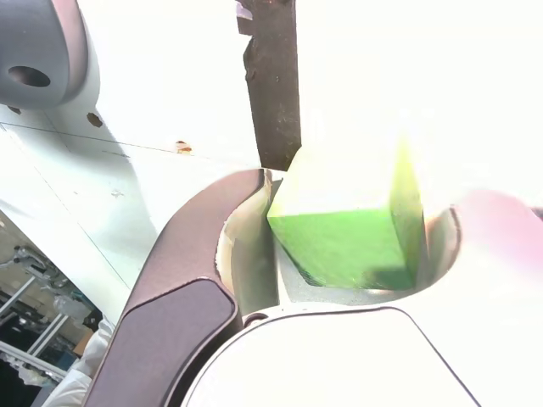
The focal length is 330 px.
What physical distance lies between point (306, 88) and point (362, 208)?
5.0cm

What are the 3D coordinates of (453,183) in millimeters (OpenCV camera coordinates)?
(68, -8, 122)

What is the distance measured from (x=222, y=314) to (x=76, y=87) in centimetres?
13.5

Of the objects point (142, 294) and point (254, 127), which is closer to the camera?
point (142, 294)

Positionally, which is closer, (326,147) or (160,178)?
(326,147)

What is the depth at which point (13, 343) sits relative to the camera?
135.81 inches

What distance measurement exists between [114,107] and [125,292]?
26.3 centimetres

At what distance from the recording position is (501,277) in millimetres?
64

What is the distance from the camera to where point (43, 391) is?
300.6cm

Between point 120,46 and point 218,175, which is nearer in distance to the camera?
point 120,46

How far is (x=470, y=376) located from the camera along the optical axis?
50mm

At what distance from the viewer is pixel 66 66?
0.132 metres

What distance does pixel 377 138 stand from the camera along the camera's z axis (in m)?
0.112

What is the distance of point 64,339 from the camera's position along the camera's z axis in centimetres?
395.3

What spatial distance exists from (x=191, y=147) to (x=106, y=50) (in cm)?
5.2

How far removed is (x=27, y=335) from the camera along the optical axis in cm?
356.8

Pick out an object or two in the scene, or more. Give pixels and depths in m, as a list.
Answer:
- thin black strip [273,84]: 0.119 m
- green cube [348,241]: 0.101 m

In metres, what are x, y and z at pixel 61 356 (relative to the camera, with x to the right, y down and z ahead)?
(-2.484, 1.825, 3.920)
